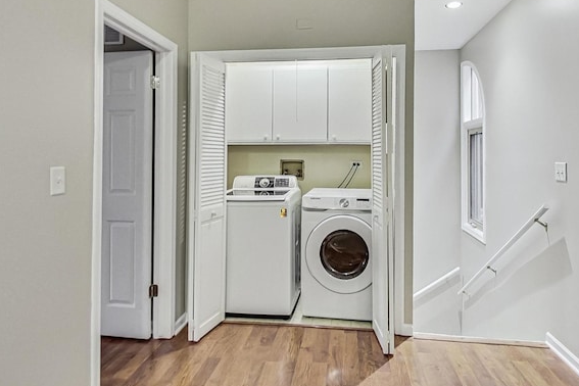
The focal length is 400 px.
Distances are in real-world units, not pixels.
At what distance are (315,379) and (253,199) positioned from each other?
1.40 meters

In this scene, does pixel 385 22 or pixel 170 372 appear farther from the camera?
pixel 385 22

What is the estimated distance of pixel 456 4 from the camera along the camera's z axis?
3254 mm

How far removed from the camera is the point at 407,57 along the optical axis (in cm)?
279

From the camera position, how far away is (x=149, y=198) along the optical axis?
2724 millimetres

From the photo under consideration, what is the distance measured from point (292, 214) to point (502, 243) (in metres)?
1.90

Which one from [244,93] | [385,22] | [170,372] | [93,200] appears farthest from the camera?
[244,93]

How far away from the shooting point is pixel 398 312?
2.87 meters

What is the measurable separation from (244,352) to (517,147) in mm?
2623

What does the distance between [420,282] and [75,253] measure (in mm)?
3867

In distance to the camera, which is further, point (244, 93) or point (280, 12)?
point (244, 93)

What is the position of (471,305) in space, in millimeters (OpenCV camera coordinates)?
(1880, 1165, 4124)

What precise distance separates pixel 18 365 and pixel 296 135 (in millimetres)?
2733

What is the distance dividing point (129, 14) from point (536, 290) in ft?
10.6

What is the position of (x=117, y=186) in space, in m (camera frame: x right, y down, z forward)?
(-1.16, -0.05, 2.75)

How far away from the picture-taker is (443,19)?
362 cm

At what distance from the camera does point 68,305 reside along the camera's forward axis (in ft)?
5.91

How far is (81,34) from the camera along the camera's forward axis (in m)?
1.83

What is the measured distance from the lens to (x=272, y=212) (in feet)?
10.4

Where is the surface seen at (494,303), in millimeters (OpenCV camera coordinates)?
(1850, 997, 3588)

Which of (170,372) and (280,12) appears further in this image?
(280,12)

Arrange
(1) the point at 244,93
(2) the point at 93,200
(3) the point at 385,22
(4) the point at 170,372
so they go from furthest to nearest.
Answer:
(1) the point at 244,93
(3) the point at 385,22
(4) the point at 170,372
(2) the point at 93,200

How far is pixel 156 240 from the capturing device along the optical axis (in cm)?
276
